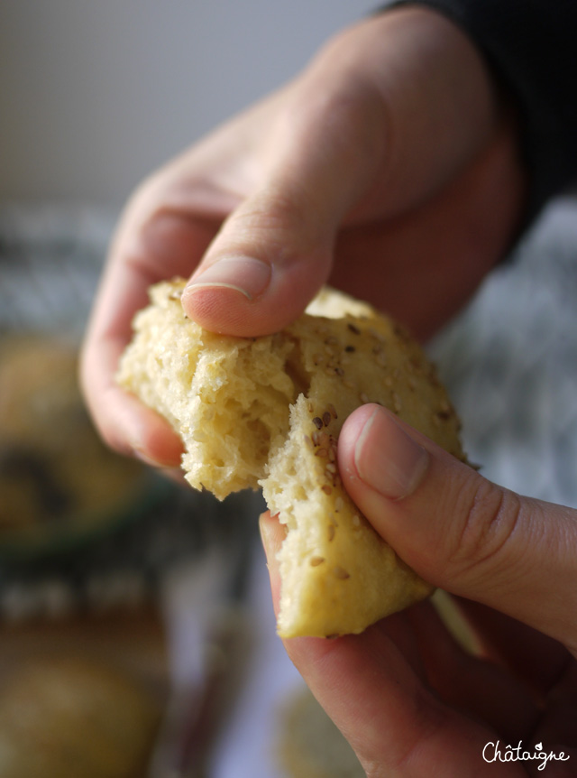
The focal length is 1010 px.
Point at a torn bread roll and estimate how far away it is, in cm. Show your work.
Position in the image: (293, 437)
Edges: (179, 280), (398, 607)
Span in pixels = sqrt((398 - 179)**2 + (607 - 280)**2) = 394 px
True span ~ 7.6 cm
Depth = focal length * true span / span in pixels = 1010 * 7.6 / 394 = 19.5 cm
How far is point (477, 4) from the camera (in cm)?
27.2
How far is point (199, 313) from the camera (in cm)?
19.1
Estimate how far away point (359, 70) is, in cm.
24.6
